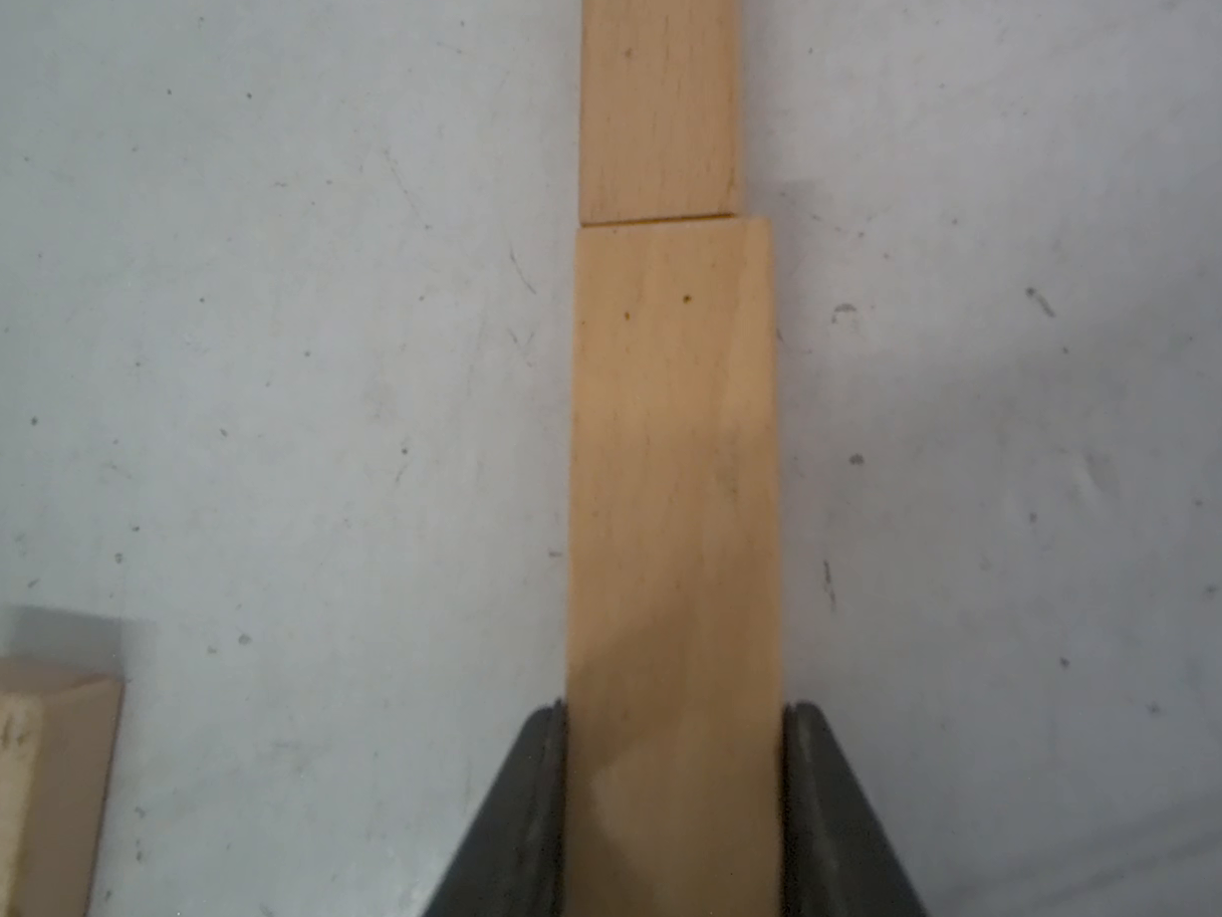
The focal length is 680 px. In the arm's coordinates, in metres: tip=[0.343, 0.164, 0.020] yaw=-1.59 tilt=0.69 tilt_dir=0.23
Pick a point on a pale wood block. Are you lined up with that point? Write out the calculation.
Pale wood block: at (672, 844)
Spot straight below the gripper: (680, 745)
Offset right in the picture ≈ 0.001 m
Offset up in the picture ≈ -0.008 m
Picture right, in the arm's axes = (cos(yaw), sin(yaw)) = (cos(-1.59), sin(-1.59)) = (-0.019, -1.000)
Picture up, in the arm's axes = (-sin(yaw), cos(yaw)) = (1.000, -0.019)
Move = offset right × picture right + offset up × picture up = 0.001 × (-0.019, -1.000) + (-0.008) × (1.000, -0.019) = (-0.008, -0.001) m
Target = tip + move = (0.343, 0.164) + (-0.008, -0.001) = (0.335, 0.163) m
Distance to move = √((-0.008)² + (-0.001)²) = 0.008 m
Lined up (within 0.02 m)? 0.008 < 0.02, so yes
